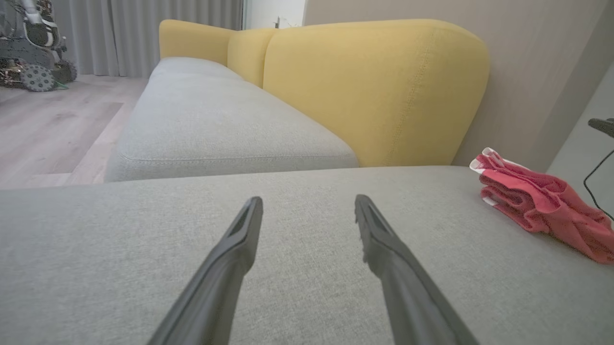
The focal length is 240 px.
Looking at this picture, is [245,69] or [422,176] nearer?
[422,176]

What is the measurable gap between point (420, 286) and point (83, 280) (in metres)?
0.20

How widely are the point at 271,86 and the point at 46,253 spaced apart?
1272 millimetres

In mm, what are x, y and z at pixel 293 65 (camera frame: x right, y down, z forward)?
(-59, -525, 1035)

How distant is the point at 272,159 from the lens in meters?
0.50

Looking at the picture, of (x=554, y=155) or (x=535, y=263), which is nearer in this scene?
(x=535, y=263)

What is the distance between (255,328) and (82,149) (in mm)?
1361

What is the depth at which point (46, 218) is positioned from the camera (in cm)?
19.3

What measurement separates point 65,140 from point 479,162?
5.328 ft

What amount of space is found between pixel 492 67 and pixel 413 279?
2.736 feet

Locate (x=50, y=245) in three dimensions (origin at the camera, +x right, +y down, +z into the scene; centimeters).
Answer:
(-19.6, 4.8, 16.8)

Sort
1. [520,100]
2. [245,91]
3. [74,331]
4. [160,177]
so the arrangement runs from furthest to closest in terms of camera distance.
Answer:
[245,91] → [520,100] → [160,177] → [74,331]

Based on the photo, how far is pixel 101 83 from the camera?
2235mm

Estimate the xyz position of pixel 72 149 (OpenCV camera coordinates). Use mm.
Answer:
(-1064, -153, 1015)

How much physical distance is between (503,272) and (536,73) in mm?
623

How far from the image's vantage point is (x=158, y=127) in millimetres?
480

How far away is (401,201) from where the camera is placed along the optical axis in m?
0.31

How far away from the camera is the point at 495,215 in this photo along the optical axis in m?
0.32

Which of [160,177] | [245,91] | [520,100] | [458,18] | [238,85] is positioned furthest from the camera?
[238,85]

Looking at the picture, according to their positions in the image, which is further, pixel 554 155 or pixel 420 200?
pixel 554 155

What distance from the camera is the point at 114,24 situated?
240.4 centimetres

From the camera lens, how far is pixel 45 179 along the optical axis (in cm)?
79.6

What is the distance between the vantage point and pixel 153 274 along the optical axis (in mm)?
159
